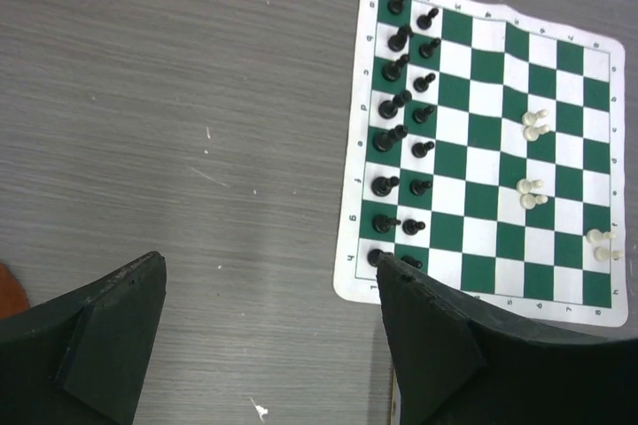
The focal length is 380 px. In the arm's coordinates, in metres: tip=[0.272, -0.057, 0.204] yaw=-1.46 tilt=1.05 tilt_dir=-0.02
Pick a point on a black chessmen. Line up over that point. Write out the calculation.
Black chessmen: at (382, 185)
Spot straight below the gripper: (226, 270)
Offset right in the picture ≈ 0.139 m
Offset up in the picture ≈ 0.078 m
Picture right, in the arm's axes = (cos(yaw), sin(yaw)) = (cos(-1.46), sin(-1.46)) = (0.111, -0.994)
Picture up, in the arm's axes = (-sin(yaw), cos(yaw)) = (0.994, 0.111)
Move = offset right × picture right + offset up × picture up = 0.139 × (0.111, -0.994) + 0.078 × (0.994, 0.111) = (0.093, -0.130) m
Target = tip + move = (0.272, -0.057) + (0.093, -0.130) = (0.365, -0.187) m
Distance to move = √(0.093² + (-0.130)²) = 0.160 m
Already lined up (within 0.02 m)? 0.160 ≥ 0.02, so no
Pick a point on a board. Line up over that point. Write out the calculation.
Board: at (515, 64)
Spot straight below the gripper: (226, 270)
Offset right in the picture ≈ 0.310 m
Offset up in the picture ≈ 0.226 m
Picture right, in the arm's axes = (cos(yaw), sin(yaw)) = (cos(-1.46), sin(-1.46)) = (0.111, -0.994)
Picture up, in the arm's axes = (-sin(yaw), cos(yaw)) = (0.994, 0.111)
Move = offset right × picture right + offset up × picture up = 0.310 × (0.111, -0.994) + 0.226 × (0.994, 0.111) = (0.259, -0.283) m
Target = tip + move = (0.272, -0.057) + (0.259, -0.283) = (0.531, -0.340) m
Distance to move = √(0.259² + (-0.283)²) = 0.384 m
Already lined up (within 0.02 m)? 0.384 ≥ 0.02, so no
